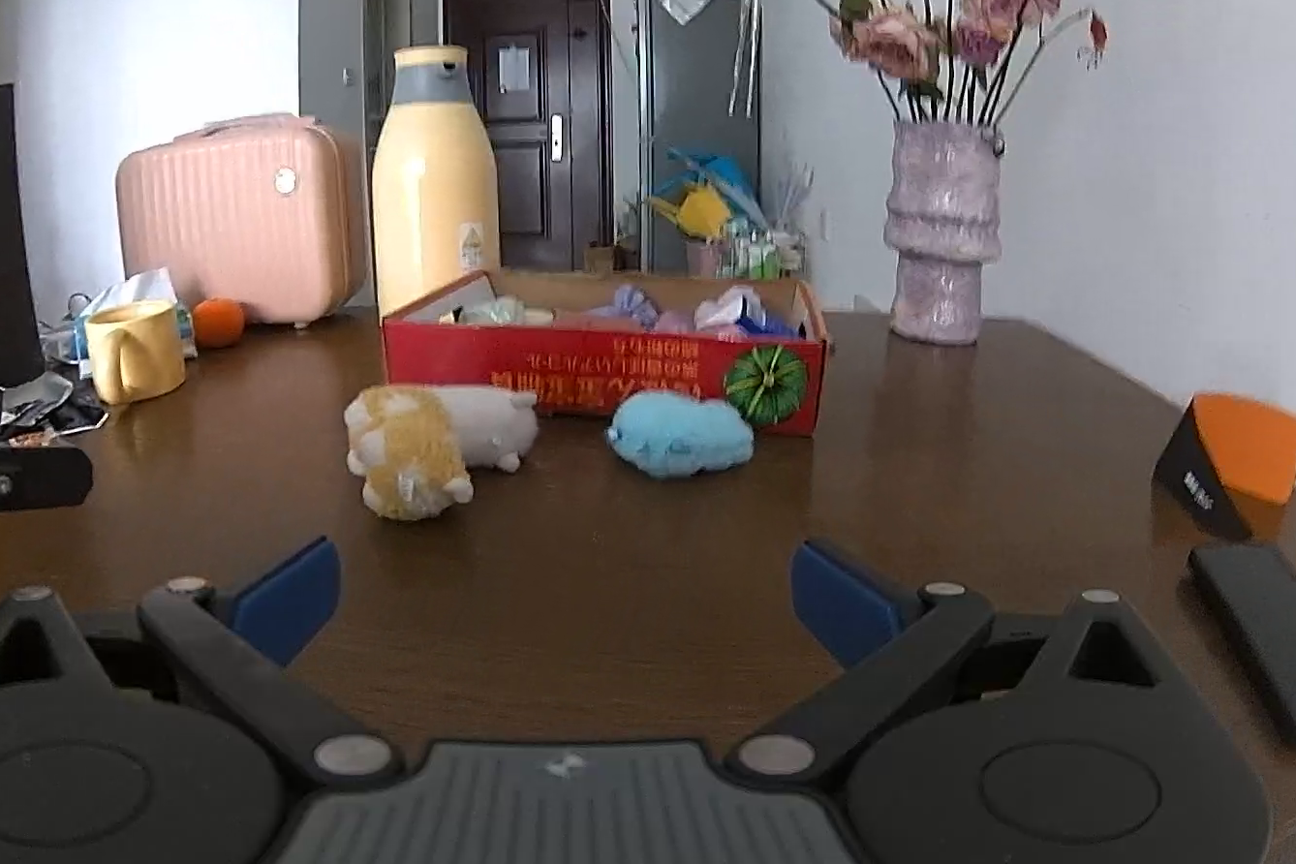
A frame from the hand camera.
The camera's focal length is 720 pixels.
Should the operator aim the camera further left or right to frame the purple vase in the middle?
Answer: right
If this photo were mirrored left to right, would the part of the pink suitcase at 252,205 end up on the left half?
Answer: no
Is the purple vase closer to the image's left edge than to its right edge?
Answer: no
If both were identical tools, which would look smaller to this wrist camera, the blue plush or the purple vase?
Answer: the purple vase
